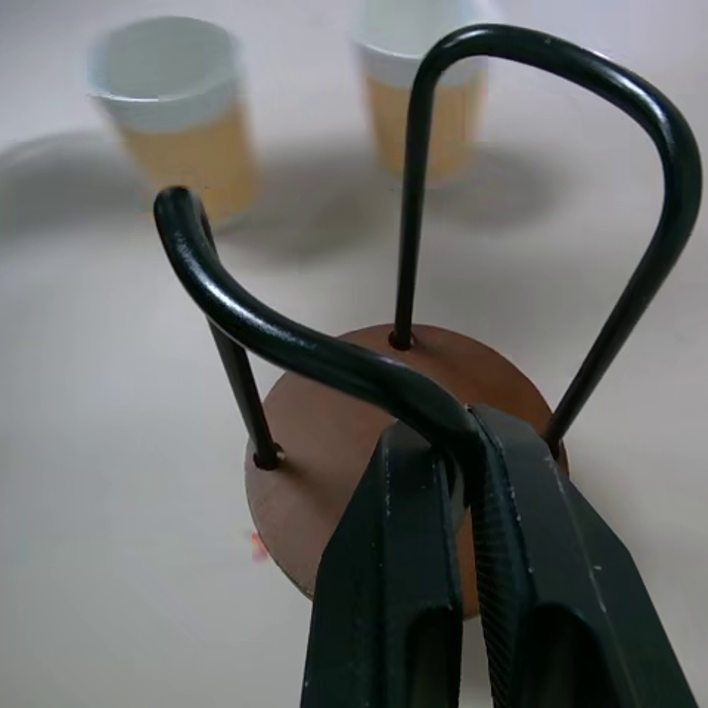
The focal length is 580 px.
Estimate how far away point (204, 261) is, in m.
0.072
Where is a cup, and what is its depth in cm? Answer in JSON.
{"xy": [182, 118], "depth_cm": 26.4}
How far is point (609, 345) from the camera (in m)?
0.119
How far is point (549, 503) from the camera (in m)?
0.068
